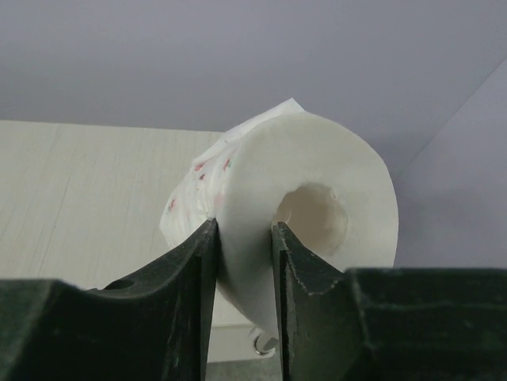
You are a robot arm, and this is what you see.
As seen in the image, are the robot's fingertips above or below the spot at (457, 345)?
above
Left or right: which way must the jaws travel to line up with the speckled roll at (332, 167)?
right
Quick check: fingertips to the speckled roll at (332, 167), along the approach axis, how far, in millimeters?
26
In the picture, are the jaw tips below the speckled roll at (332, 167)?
yes
